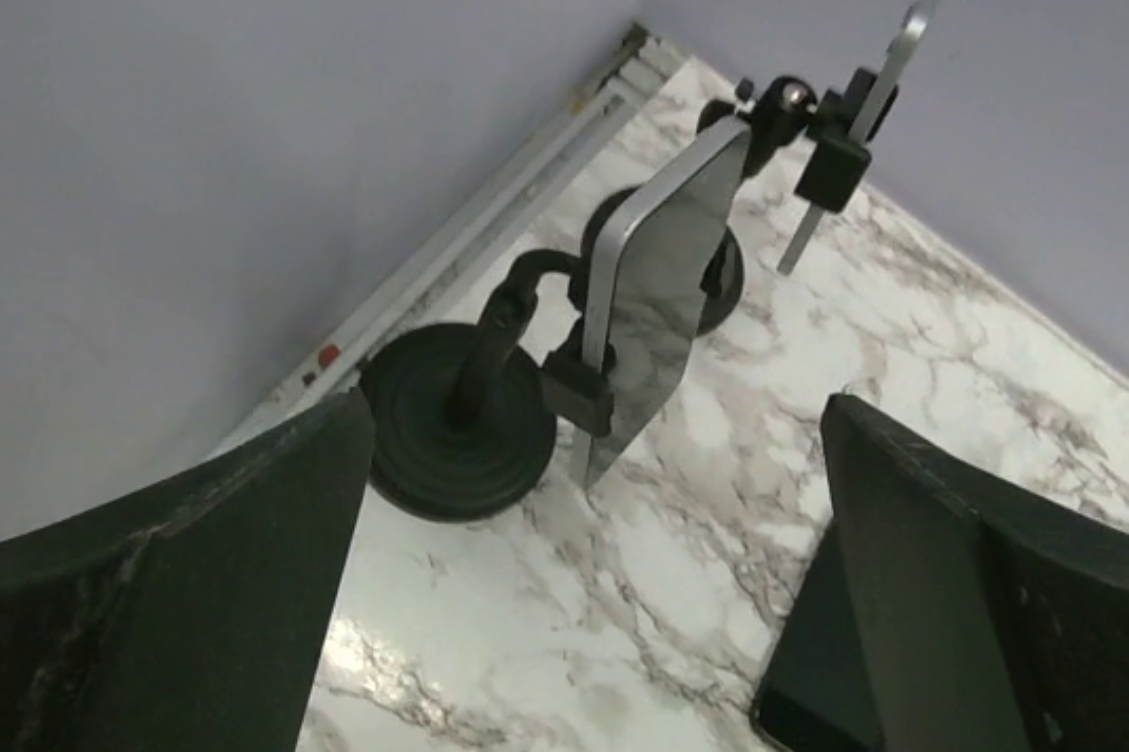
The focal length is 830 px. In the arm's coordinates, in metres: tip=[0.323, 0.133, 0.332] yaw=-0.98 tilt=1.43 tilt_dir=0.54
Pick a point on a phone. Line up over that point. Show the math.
Phone: pixel (655, 248)
Where the gripper would land: (401, 666)
Error right in the picture ≈ 0.031 m
Error up in the picture ≈ 0.077 m
Picture right, in the arm's axes = (cos(yaw), sin(yaw)) = (cos(-0.98), sin(-0.98)) = (0.557, -0.830)
Picture up, in the arm's axes = (-sin(yaw), cos(yaw)) = (0.830, 0.557)
Move = error right × picture right + error up × picture up = 0.031 × (0.557, -0.830) + 0.077 × (0.830, 0.557) = (0.081, 0.017) m
Goal = tip + move = (0.323, 0.133) + (0.081, 0.017) = (0.404, 0.150) m
Length of the move = √(0.081² + 0.017²) = 0.083 m
Lined up to begin with (within 0.02 m)? 0.083 ≥ 0.02, so no
